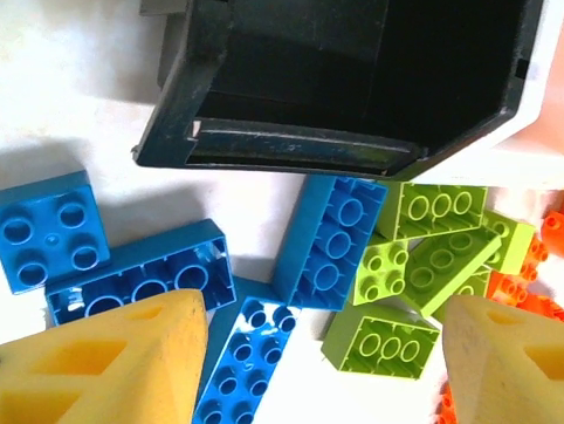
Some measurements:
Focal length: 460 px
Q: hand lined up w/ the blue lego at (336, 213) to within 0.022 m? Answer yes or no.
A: no
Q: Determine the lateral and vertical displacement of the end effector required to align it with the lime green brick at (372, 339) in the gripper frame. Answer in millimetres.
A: 25 mm to the right / 126 mm down
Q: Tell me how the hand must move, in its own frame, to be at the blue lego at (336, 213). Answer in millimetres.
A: 5 mm to the right / 46 mm down / 104 mm forward
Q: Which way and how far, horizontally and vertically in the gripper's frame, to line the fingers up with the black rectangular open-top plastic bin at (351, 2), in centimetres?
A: 1.1 cm to the right / 3.9 cm up
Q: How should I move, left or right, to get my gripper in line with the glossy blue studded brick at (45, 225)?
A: left
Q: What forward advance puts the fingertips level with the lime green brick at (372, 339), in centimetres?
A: 10.5 cm
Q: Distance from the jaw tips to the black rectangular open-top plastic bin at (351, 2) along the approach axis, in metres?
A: 0.147 m
